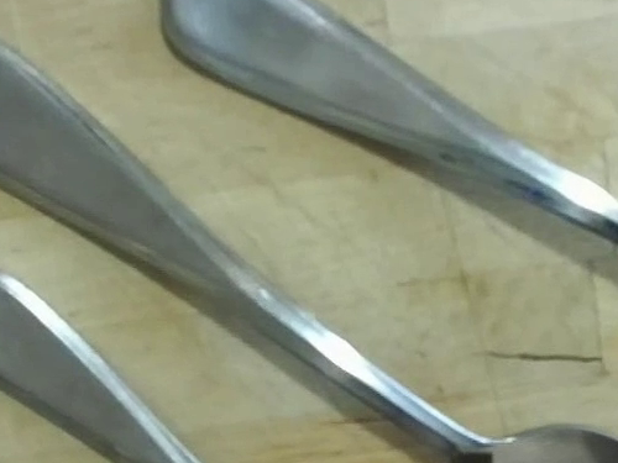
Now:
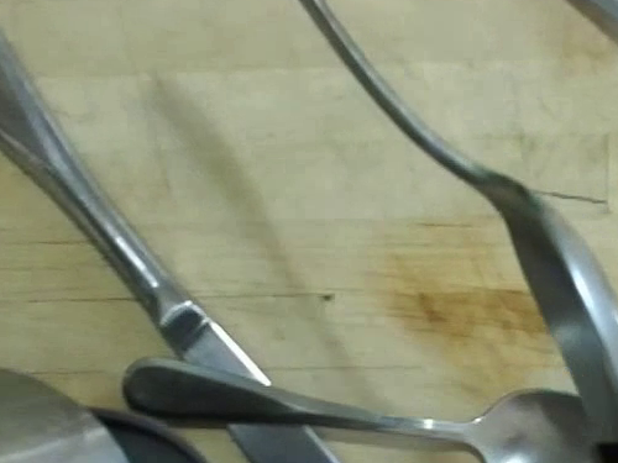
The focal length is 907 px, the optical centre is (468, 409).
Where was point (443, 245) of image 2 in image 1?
[365, 449]
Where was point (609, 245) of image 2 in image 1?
[613, 420]
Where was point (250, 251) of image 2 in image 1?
out of view
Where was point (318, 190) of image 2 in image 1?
[160, 390]
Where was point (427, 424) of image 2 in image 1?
out of view
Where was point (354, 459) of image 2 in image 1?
out of view
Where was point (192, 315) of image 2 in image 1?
out of view
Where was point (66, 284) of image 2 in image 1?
out of view
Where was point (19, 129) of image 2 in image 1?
out of view
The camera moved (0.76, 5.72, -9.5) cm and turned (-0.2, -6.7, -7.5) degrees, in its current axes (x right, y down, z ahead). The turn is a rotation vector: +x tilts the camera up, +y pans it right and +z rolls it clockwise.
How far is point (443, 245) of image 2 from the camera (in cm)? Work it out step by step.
Same point in image 1: (365, 449)
Lens distortion: small
With the camera's turn undone = (365, 449) rotated by (0.2, 6.7, 7.5) degrees = (467, 439)
Disparity in y = 439 - 245 = 194 px
Pixels from centre = 439 - 409 = 30 px
Depth = (focal length · move down - pixels from centre · move ahead) / disparity = (907 · 5.72 - 30 · (-9.5)) / 194 = (5188.04 - (-285)) / 194 = 5473.04 / 194 = 28.2 cm
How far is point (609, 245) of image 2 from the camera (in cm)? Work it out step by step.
Same point in image 1: (613, 420)
Lens distortion: small
With the camera's turn undone = (613, 420) rotated by (0.2, 6.7, 7.5) degrees = (721, 443)
Disparity in y = 443 - 245 = 198 px
Pixels from centre = 443 - 409 = 34 px
Depth = (focal length · move down - pixels from centre · move ahead) / disparity = (907 · 5.72 - 34 · (-9.5)) / 198 = (5188.04 - (-323)) / 198 = 5511.04 / 198 = 27.8 cm
